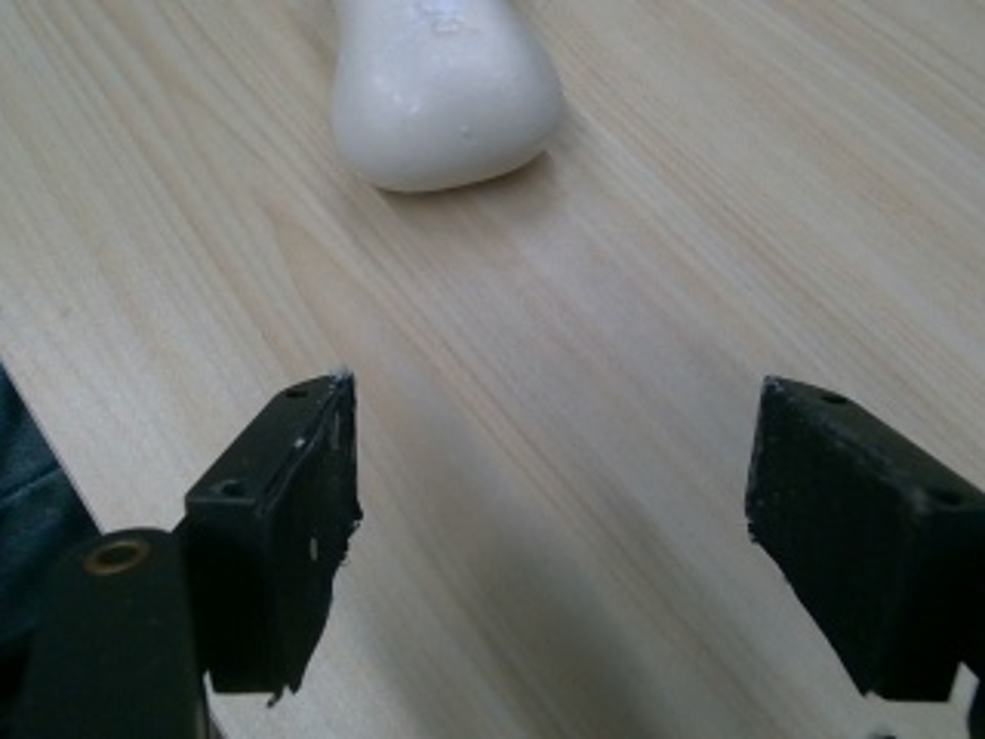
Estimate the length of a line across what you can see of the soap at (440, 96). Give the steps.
Physical size ≈ 4.8 cm
Edges: (333, 96), (561, 96)
Size in pixels = 561 − 333 = 228 px
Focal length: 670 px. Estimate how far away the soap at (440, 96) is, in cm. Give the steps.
Distance = focal length × physical size / size in pixels = 670 × 4.8 / 228 = 14.1 cm
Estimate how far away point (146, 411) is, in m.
0.144
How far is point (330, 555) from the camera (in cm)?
8.4
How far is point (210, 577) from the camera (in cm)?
6.7
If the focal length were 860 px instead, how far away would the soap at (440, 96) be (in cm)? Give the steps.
Distance = focal length × physical size / size in pixels = 860 × 4.8 / 228 = 18.1 cm
